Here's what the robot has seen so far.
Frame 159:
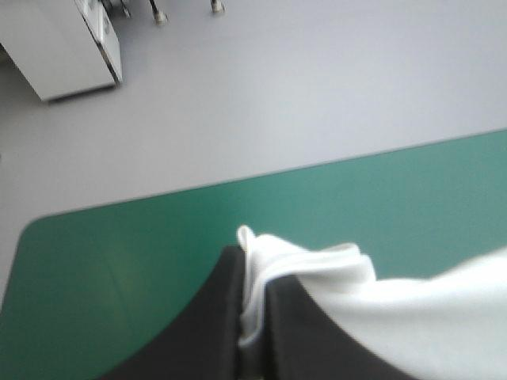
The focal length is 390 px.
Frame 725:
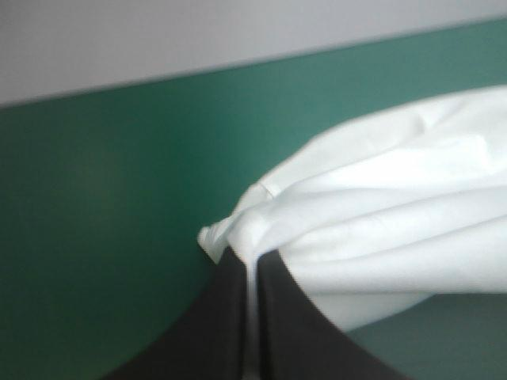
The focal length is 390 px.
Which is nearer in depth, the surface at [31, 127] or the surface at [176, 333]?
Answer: surface at [176, 333]
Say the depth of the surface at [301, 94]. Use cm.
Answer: 41.5
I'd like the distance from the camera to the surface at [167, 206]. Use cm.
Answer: 36.9
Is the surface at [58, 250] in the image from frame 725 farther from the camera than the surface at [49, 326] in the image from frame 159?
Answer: No
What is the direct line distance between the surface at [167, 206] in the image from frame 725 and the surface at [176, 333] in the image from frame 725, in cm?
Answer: 30.3
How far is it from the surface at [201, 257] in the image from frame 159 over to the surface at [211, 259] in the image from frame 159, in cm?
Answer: 1.4
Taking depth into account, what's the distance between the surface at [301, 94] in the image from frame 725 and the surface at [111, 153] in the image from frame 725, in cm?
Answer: 20.7
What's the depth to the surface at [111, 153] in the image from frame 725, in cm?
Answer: 40.1
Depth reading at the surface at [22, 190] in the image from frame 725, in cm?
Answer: 39.0
